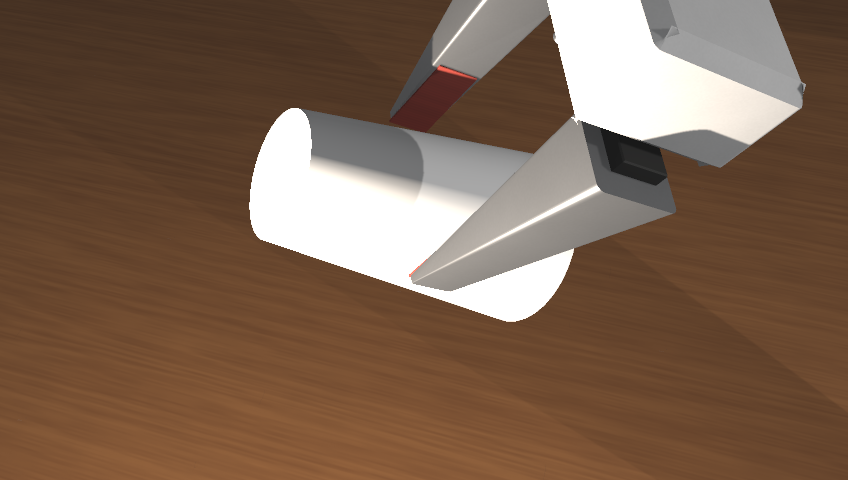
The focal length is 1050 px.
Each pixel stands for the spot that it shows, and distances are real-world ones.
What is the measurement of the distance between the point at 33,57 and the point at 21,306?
440 mm

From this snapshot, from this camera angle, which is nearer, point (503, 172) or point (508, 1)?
point (508, 1)

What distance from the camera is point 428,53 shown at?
40.8 cm

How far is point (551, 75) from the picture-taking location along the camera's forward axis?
1.190m

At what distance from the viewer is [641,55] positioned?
27.5 cm

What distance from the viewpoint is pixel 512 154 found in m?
0.425

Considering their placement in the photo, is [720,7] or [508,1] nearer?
[720,7]

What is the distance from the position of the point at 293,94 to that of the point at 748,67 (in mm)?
923

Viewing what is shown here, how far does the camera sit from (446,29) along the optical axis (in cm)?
39.9

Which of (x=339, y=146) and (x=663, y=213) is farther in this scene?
(x=339, y=146)

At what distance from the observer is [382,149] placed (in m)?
0.385

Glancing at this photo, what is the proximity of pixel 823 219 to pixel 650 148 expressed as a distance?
29.07 inches

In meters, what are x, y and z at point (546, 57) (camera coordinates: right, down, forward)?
(0.142, -0.211, 1.220)

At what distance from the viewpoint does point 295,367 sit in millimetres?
858

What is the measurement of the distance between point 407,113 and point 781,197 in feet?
2.243

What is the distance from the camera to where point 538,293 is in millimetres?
420

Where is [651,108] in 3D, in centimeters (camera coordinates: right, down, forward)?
(6.3, -3.6, 29.2)
